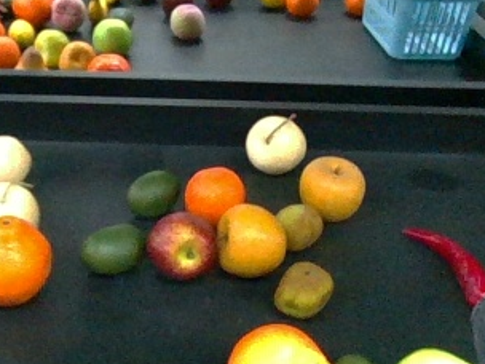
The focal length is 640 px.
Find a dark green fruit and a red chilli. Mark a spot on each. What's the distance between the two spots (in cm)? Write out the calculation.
Dark green fruit: at (114, 251), depth ~ 73.4 cm
Red chilli: at (468, 269), depth ~ 72.1 cm
Gap in the image plane ~ 40.5 cm
Depth gap = 73.4 - 72.1 = 1.3 cm
Distance = sqrt(gap in the image plane**2 + depth gap**2) = sqrt(40.5**2 + 1.3**2) = 40.5 cm
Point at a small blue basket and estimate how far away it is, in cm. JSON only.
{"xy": [421, 0], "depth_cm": 131.9}
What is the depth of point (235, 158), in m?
0.988
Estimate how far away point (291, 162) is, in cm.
94.3
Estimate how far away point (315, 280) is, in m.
0.693
